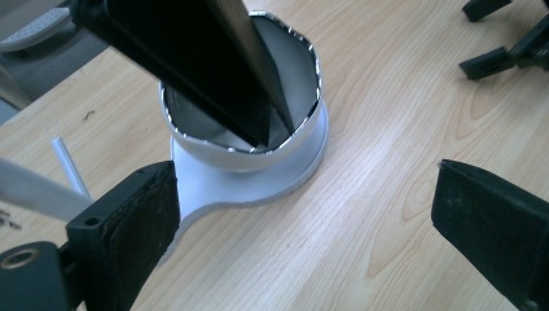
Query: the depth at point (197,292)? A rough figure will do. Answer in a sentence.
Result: That's 24 cm.
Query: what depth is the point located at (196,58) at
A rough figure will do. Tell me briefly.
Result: 14 cm from the camera.
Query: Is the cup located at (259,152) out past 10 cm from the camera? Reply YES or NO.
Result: YES.
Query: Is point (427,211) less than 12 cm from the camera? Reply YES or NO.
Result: NO.
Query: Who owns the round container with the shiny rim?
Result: The photo doesn't show who owns it, so I can't tell.
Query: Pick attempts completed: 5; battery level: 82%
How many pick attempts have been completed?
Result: 5 pick attempts
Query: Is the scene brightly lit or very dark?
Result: Brightly lit
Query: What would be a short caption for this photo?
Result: Robot gripper above a wooden tabletop
